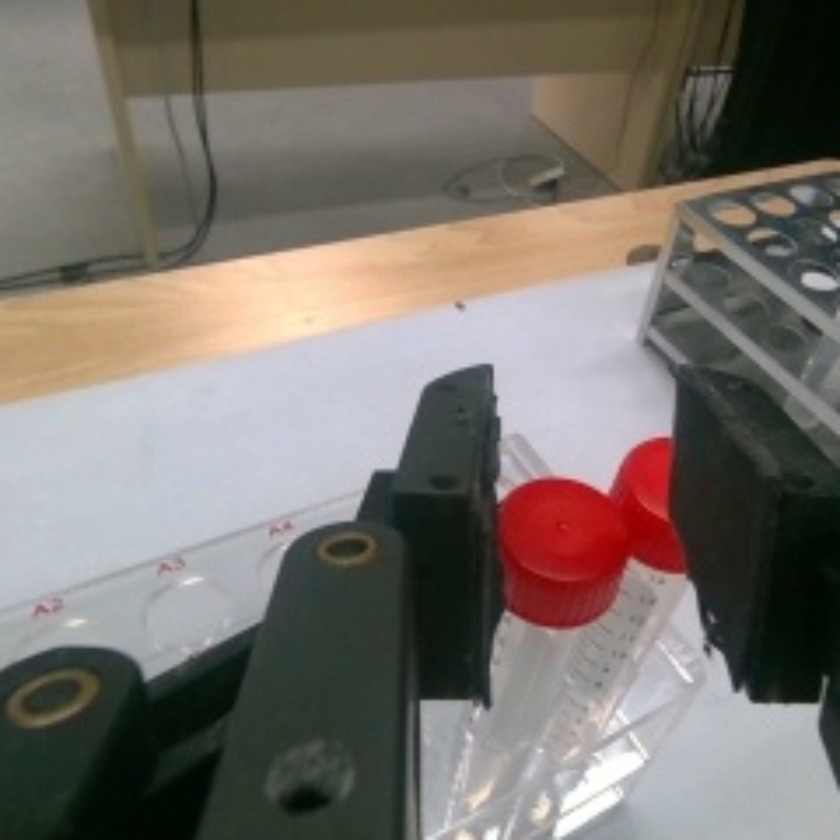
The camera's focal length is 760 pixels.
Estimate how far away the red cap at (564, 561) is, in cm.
10.3
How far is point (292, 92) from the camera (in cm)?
223.2
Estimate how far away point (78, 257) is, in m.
1.521
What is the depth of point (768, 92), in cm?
133.5
